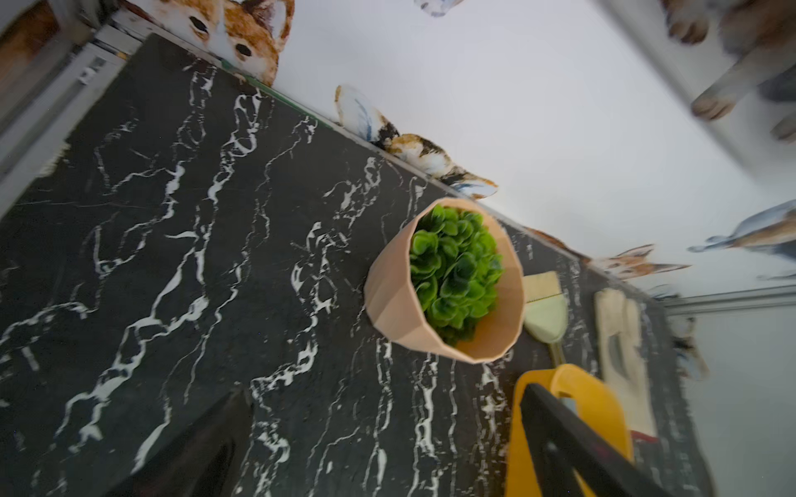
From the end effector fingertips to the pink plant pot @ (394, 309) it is 14 cm.
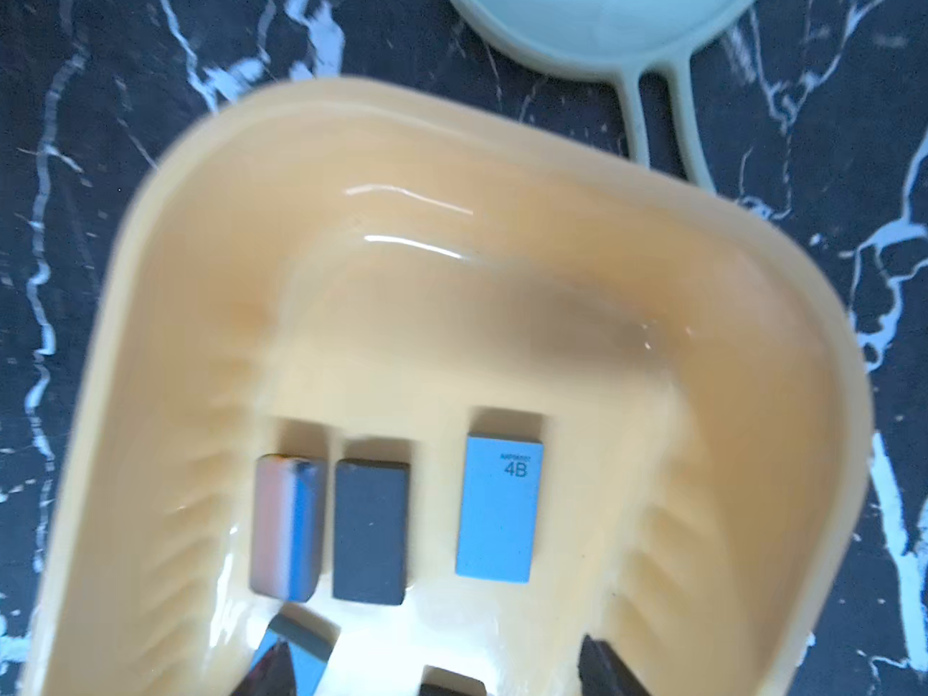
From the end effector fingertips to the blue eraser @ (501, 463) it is 7 cm.
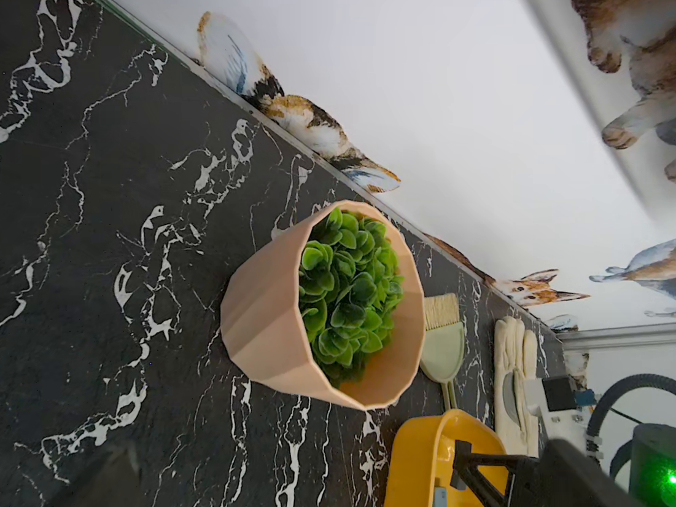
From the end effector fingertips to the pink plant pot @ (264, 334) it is 19 cm.
